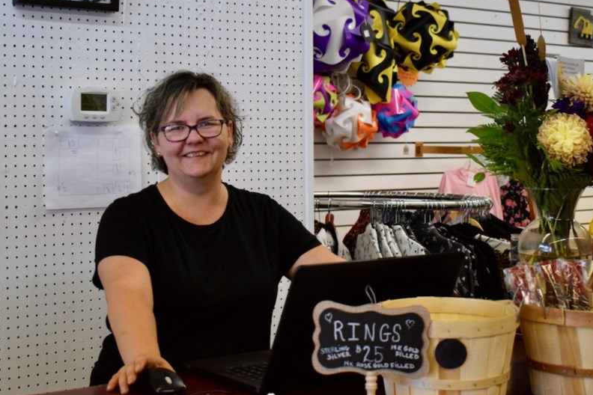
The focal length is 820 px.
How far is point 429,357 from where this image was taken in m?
1.37

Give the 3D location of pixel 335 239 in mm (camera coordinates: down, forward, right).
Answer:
(173, 3403, 161)

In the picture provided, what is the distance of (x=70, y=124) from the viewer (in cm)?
262

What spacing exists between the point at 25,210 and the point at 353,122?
2351 millimetres

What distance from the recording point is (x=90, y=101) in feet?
8.63

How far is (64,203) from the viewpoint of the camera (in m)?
2.57

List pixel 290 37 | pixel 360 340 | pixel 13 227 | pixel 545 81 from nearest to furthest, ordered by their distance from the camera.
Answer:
pixel 360 340 → pixel 545 81 → pixel 13 227 → pixel 290 37

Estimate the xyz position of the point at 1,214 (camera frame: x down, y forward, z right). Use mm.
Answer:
(49, 2361, -854)

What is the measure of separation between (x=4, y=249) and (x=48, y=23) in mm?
742

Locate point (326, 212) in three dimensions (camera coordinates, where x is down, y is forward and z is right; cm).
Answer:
(9, 472, 17)

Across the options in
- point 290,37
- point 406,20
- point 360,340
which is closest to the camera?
point 360,340

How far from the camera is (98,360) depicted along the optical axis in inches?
89.2

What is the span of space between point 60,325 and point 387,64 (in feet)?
8.33

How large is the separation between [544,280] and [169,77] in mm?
1173

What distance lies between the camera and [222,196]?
237cm

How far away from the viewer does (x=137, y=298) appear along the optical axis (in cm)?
194

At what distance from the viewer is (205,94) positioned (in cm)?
227

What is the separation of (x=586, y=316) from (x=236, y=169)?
5.85ft

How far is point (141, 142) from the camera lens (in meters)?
2.79

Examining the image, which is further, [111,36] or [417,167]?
[417,167]

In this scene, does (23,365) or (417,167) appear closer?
(23,365)

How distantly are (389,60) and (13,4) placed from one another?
8.15 ft

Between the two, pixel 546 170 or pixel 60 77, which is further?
pixel 60 77
